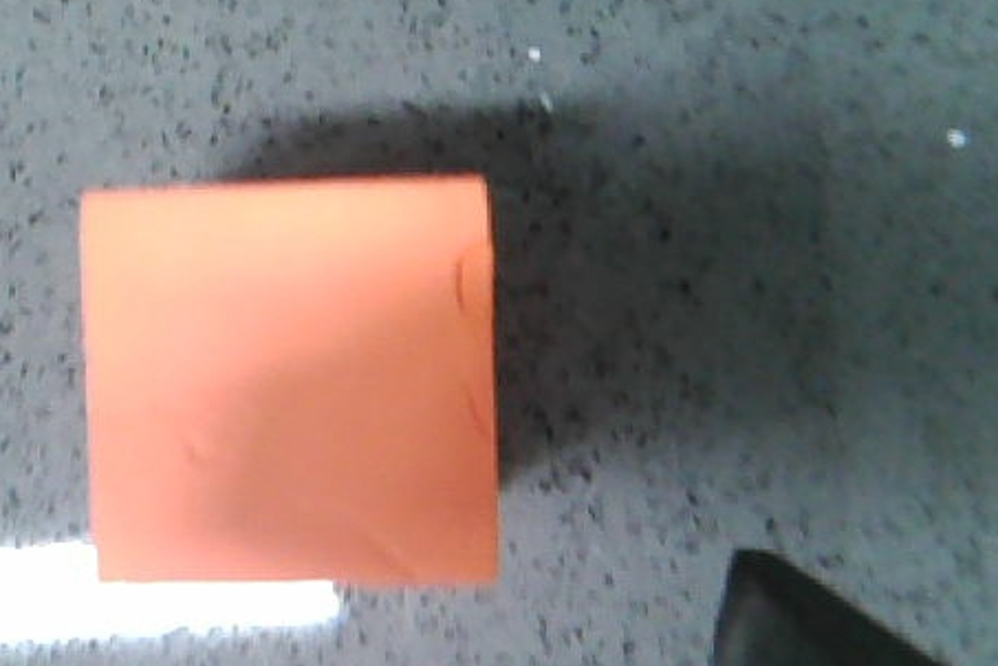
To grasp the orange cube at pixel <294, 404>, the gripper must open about 0.061 meters.
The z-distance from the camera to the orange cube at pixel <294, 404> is 0.163 meters.
